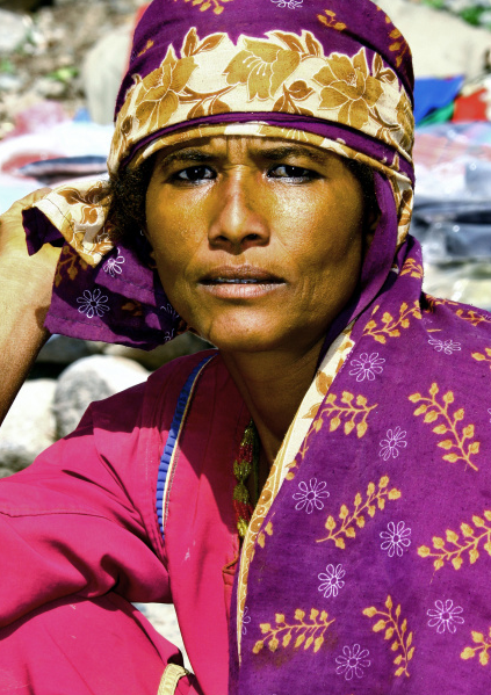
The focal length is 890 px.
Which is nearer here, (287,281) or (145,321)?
(287,281)

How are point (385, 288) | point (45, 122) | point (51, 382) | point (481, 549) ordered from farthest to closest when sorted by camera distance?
point (45, 122) > point (51, 382) > point (385, 288) > point (481, 549)

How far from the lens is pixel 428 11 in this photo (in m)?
6.40

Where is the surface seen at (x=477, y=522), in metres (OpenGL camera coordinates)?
(0.37, -0.28, -1.44)

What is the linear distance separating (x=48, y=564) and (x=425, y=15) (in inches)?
221

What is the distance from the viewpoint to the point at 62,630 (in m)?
1.75

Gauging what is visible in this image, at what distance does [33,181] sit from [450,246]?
6.49ft

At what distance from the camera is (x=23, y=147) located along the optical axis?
15.3 ft

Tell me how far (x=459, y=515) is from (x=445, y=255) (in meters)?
2.86

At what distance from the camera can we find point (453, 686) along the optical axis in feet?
4.56

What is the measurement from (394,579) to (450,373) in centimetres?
36

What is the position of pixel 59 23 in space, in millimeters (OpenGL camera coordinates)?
(-1811, 3158, -8715)

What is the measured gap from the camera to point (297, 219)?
5.16 feet

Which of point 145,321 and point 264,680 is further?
point 145,321

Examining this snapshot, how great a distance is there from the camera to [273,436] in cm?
194

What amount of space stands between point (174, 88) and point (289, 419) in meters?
0.72

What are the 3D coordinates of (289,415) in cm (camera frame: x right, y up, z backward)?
(9, -14, -189)

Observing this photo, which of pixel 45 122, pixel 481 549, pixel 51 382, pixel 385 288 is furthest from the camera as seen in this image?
pixel 45 122

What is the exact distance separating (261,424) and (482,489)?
60cm

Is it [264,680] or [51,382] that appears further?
[51,382]

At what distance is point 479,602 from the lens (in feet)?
4.61

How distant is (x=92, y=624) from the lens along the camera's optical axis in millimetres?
1794

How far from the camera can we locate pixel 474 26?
22.4 feet
